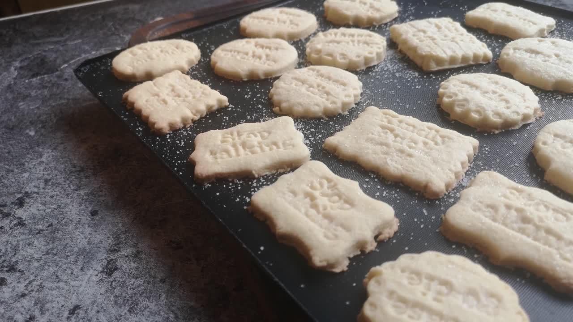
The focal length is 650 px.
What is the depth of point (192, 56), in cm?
36.0
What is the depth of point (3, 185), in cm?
31.6
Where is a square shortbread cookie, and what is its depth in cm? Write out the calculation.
Pixel: (439, 44)
Opposite edges: (390, 34), (491, 54)
Apparent size = √((491 - 390)² + (54 - 34)²) = 103 px
True size ≈ 5.7 cm
Distance = focal length · true size / apparent size = 650 · 5.7 / 103 = 36.0 cm
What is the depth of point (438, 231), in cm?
25.5
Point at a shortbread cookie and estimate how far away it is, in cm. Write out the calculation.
Pixel: (405, 150)
Opposite edges: (327, 138), (468, 165)
Apparent size = √((468 - 327)² + (165 - 138)²) = 144 px
True size ≈ 6.3 cm
Distance = focal length · true size / apparent size = 650 · 6.3 / 144 = 28.4 cm
